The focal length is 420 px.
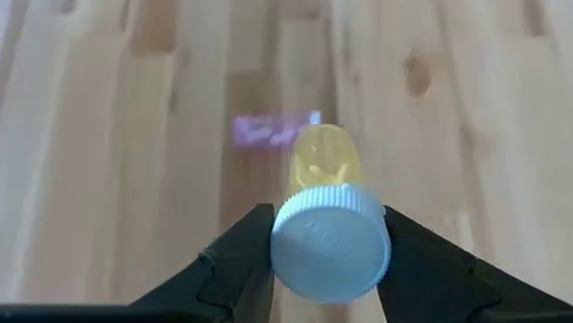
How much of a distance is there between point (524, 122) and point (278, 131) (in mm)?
188

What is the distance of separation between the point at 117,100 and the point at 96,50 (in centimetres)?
5.3

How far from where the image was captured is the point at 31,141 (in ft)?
1.05

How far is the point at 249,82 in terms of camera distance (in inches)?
13.03

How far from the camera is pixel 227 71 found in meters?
0.34

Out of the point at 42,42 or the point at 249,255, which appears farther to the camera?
the point at 42,42

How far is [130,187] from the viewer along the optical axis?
306mm

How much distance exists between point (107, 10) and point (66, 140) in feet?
0.40

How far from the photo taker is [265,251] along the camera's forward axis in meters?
0.08

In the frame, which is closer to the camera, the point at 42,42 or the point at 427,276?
the point at 427,276

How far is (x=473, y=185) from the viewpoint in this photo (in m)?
0.30

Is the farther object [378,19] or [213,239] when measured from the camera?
[378,19]

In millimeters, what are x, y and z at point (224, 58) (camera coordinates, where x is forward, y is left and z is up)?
(339, 50, 84)

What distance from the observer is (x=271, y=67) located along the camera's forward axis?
1.099 feet

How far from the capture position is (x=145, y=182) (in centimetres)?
30.7

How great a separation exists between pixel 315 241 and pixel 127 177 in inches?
9.93

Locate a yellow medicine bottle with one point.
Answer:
(323,160)

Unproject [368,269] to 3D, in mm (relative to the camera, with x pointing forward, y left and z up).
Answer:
(90, -18, -23)
